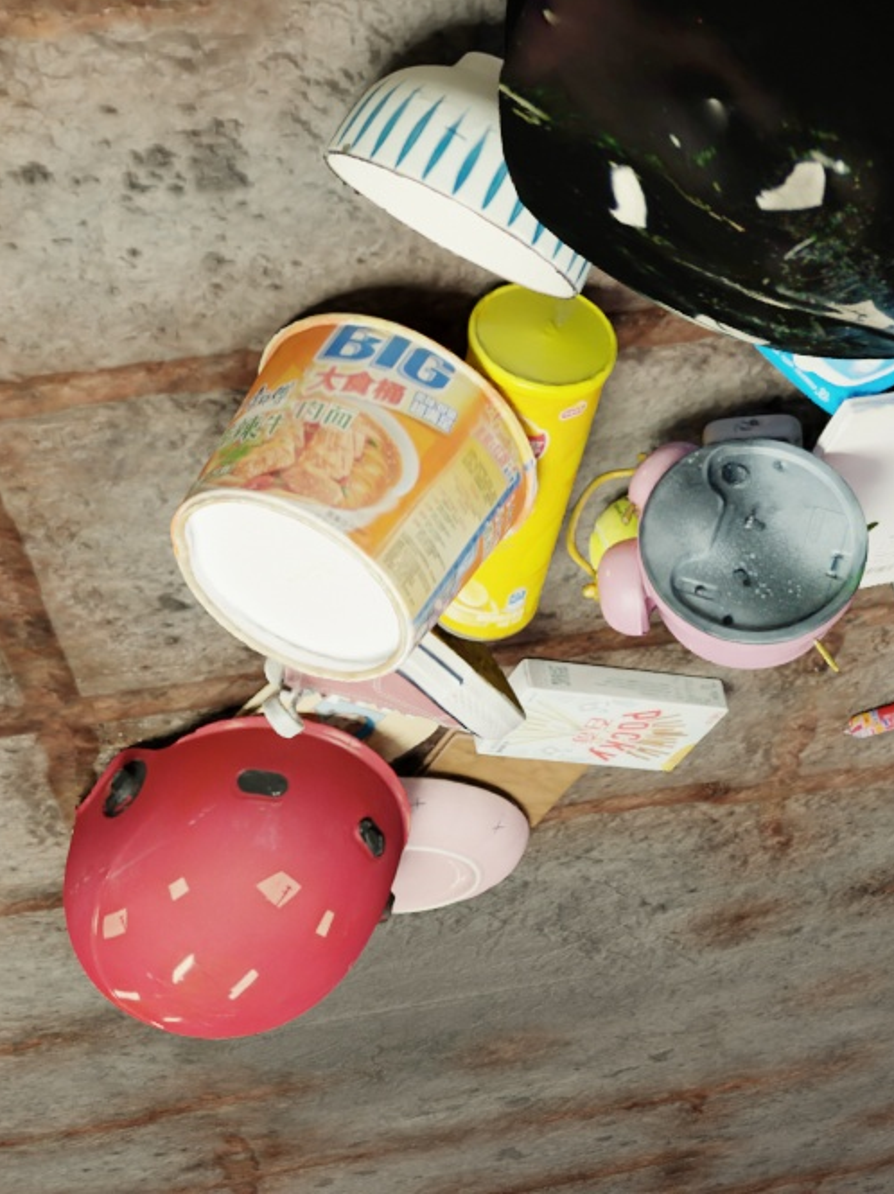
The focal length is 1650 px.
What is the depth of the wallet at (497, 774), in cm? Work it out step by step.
Opposite edges: (424, 761), (563, 797)
True span ≈ 10.2 cm
Span in pixels = √((563 - 424)² + (797 - 761)²) = 144 px
Distance from the camera = focal length × true span / span in pixels = 1650 × 10.2 / 144 = 116.9 cm
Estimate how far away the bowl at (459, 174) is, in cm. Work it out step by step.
Opposite edges: (470, 51), (574, 297)
True span ≈ 10.9 cm
Span in pixels = √((574 - 470)² + (297 - 51)²) = 267 px
Distance from the camera = focal length × true span / span in pixels = 1650 × 10.9 / 267 = 67.4 cm
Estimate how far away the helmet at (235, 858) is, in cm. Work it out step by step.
Opposite edges: (64, 865), (399, 865)
True span ≈ 21.4 cm
Span in pixels = 399 - 64 = 335 px
Distance from the camera = focal length × true span / span in pixels = 1650 × 21.4 / 335 = 105.4 cm
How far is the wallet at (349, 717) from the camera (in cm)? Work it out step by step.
Opposite edges: (244, 704), (426, 744)
True span ≈ 12.0 cm
Span in pixels = √((426 - 244)² + (744 - 704)²) = 186 px
Distance from the camera = focal length × true span / span in pixels = 1650 × 12.0 / 186 = 106.5 cm
